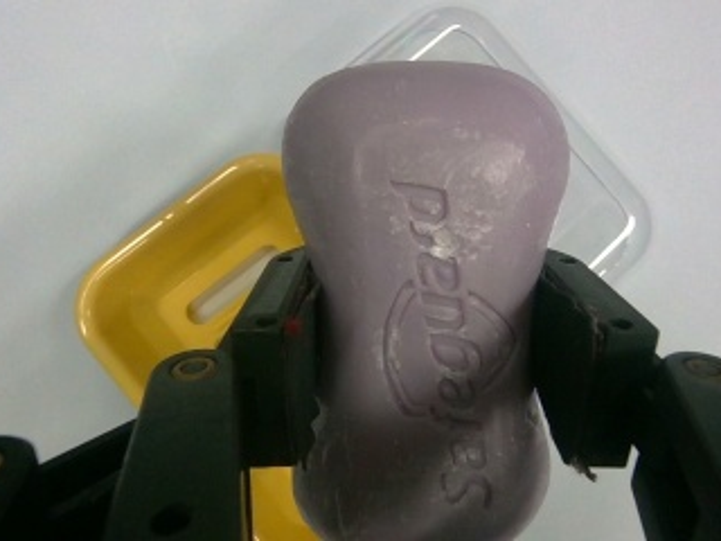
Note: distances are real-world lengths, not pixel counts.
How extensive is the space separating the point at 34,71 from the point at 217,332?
129mm

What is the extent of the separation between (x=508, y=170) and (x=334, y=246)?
2.7 cm

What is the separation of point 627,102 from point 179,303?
20.5 centimetres

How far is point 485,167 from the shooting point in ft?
0.225

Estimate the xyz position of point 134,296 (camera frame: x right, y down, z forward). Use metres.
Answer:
(-0.080, 0.009, 0.175)

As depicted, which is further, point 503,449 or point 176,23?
point 176,23

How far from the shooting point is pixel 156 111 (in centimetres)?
19.9

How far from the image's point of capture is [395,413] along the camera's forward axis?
0.240 ft

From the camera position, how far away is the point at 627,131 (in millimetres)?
207

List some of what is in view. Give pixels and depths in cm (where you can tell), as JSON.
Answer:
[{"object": "clear plastic lid", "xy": [586, 204]}, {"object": "yellow soap dish", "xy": [174, 294], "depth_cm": 18.6}]

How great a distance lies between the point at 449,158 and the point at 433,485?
49 mm

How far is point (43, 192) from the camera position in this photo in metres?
0.194

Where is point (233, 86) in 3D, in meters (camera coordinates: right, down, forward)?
(-0.052, -0.075, 0.201)

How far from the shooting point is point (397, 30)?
0.673 feet

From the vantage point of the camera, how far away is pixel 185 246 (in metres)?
0.176

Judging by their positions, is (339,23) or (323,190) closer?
(323,190)

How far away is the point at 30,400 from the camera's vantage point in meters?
0.189

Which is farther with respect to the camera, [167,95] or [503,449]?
[167,95]
